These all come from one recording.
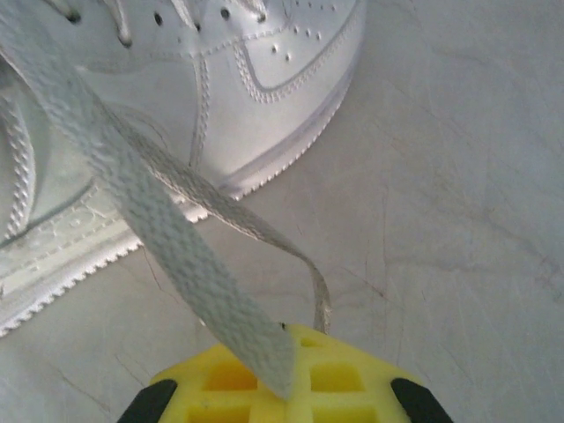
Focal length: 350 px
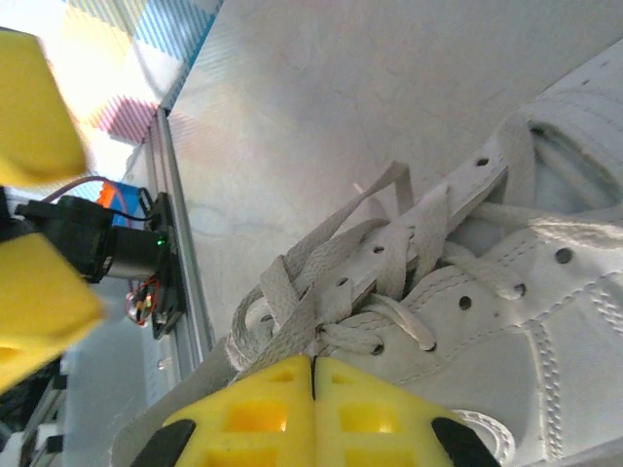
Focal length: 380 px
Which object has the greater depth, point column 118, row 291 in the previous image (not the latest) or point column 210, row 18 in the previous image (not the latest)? point column 118, row 291 in the previous image (not the latest)
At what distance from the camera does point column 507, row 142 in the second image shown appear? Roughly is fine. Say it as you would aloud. four inches
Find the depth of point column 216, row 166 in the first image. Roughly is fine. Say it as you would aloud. five inches
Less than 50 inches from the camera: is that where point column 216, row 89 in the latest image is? yes
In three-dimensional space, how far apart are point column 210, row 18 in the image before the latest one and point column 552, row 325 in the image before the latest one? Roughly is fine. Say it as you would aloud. nine inches
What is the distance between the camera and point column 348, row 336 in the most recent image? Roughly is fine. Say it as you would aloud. four inches
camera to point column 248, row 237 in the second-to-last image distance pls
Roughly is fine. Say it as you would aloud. seven inches
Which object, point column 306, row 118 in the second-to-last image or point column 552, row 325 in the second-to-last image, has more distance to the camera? point column 552, row 325 in the second-to-last image
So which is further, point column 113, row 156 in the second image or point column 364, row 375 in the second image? point column 113, row 156 in the second image
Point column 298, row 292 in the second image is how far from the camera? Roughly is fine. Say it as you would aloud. four inches
